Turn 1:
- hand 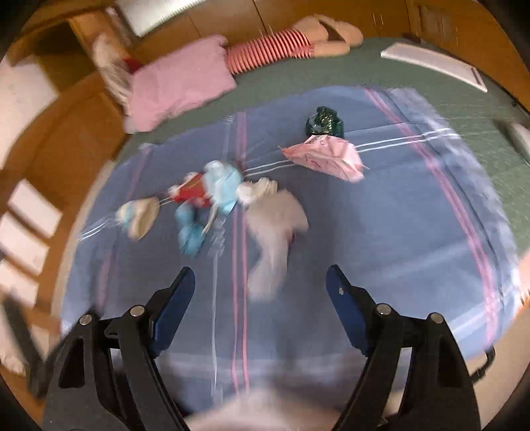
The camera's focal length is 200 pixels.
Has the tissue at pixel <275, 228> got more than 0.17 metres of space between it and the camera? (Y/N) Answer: Y
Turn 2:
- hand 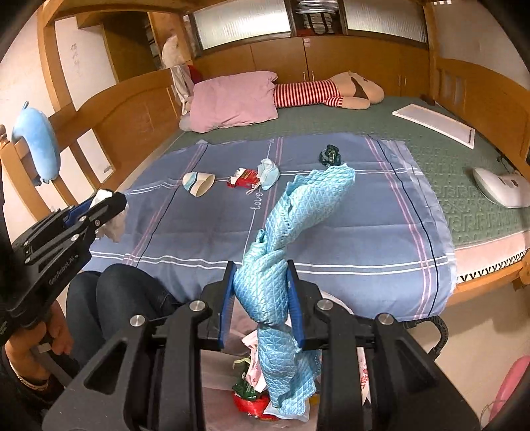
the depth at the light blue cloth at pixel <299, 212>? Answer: About 0.121 metres
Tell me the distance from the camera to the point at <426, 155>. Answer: About 0.543 metres
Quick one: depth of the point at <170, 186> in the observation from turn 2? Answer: About 0.671 metres
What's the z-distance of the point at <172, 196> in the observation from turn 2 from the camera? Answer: About 0.623 metres
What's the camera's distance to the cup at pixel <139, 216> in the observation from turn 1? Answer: About 0.364 metres
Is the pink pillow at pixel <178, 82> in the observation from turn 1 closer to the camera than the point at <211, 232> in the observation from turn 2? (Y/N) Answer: N
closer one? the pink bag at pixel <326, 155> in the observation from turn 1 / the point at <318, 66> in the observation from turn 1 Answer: The pink bag at pixel <326, 155> in the observation from turn 1
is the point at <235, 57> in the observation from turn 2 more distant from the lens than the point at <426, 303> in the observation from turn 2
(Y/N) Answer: Y
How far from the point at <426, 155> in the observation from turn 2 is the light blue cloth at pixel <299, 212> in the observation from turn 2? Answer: About 0.746 metres
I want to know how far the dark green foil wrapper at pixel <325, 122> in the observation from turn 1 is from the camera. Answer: About 0.308 metres
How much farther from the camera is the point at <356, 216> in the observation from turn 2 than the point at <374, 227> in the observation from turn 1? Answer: 0.192 metres
